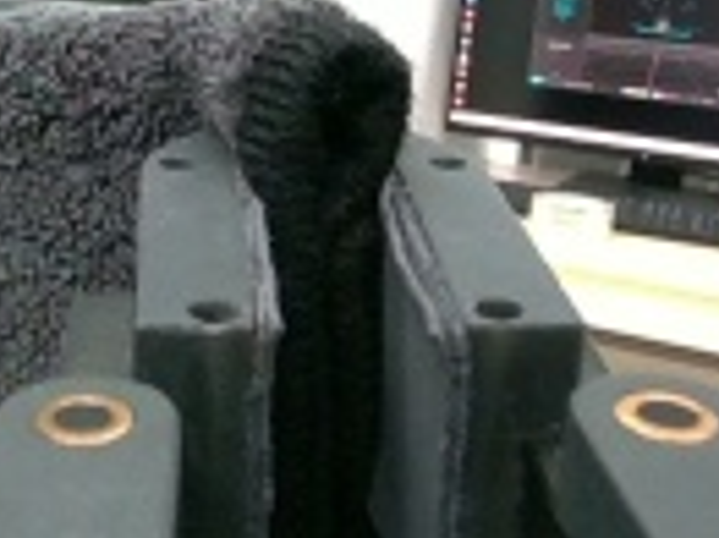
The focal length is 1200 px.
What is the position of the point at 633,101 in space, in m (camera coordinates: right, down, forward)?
(0.394, -0.248, 1.795)

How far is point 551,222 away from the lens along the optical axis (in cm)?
159.5

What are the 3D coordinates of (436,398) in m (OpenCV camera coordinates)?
(0.005, 0.008, 0.082)

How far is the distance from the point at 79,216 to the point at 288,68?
0.097 feet

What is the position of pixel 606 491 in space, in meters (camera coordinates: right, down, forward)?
(0.013, 0.012, 0.069)

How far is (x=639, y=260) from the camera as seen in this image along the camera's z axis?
1492 millimetres

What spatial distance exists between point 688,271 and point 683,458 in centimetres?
145.0

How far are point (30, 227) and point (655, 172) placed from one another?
1829 mm

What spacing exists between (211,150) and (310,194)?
10 mm

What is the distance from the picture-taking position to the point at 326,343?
9.4 cm

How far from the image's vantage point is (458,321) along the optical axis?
0.264ft

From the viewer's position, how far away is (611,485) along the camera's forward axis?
0.07 meters

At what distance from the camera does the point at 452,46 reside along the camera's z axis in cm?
189.5

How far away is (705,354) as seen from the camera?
4.489 feet

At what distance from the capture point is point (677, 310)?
4.508ft

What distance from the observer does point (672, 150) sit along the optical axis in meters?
1.79
